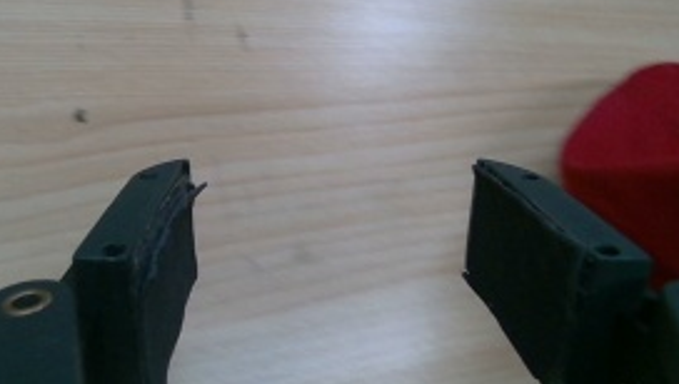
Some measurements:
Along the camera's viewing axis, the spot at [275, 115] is 202 mm out.
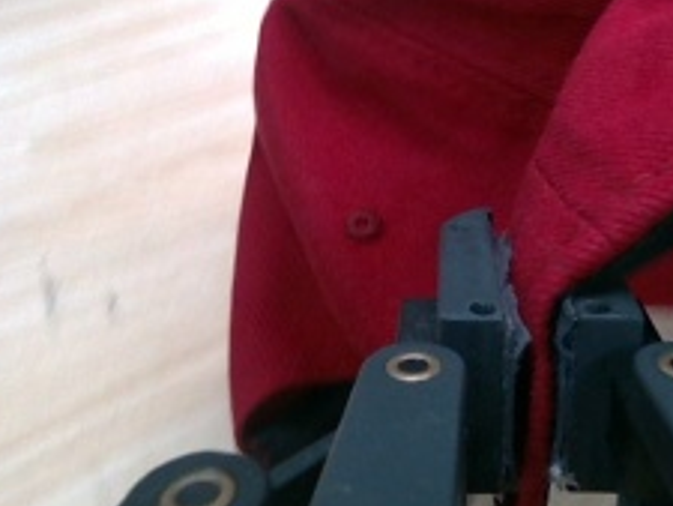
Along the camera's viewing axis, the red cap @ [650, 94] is 84 mm out.
